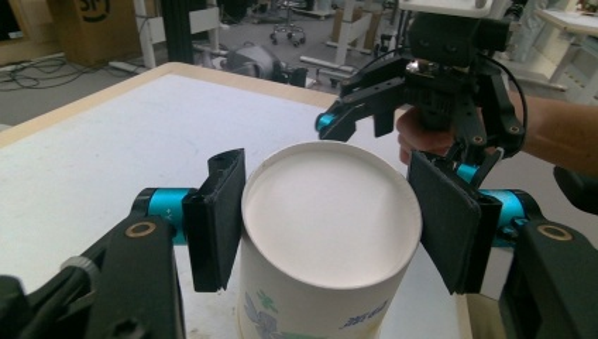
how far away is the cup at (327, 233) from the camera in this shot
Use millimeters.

84 mm

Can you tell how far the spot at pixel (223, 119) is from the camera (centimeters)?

46.5 cm

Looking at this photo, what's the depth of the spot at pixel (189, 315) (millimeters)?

221 mm

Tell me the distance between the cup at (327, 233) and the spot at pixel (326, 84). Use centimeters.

237.9 cm

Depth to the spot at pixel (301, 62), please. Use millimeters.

2749 mm

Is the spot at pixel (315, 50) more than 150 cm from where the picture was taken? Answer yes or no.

Yes

